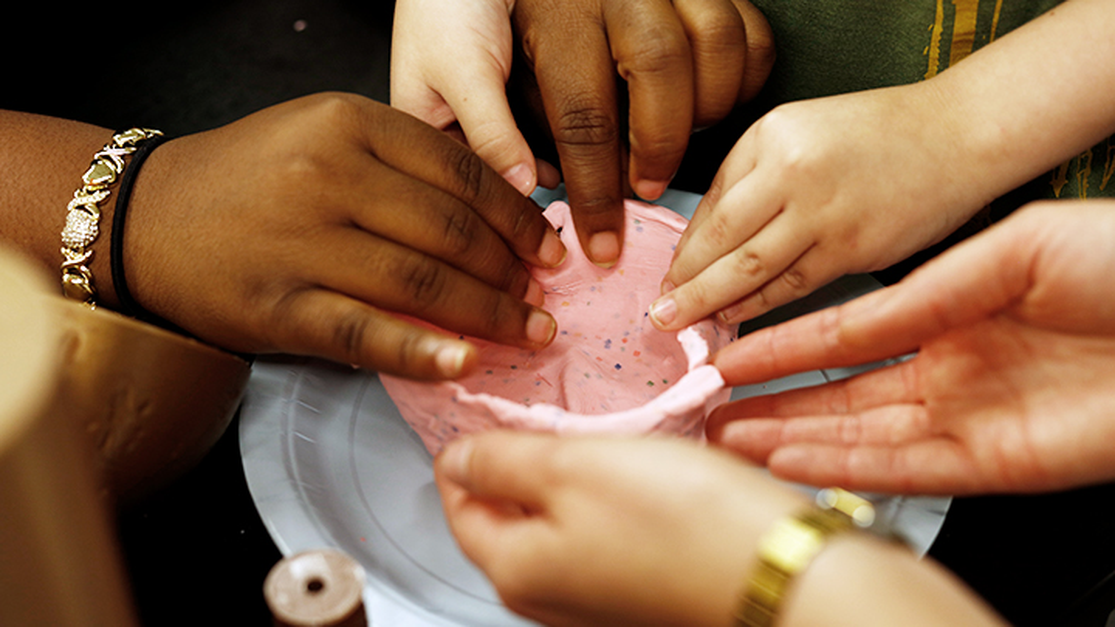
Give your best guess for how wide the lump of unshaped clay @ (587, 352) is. About 111 millimeters.
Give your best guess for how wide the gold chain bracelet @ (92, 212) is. About 10 millimeters.
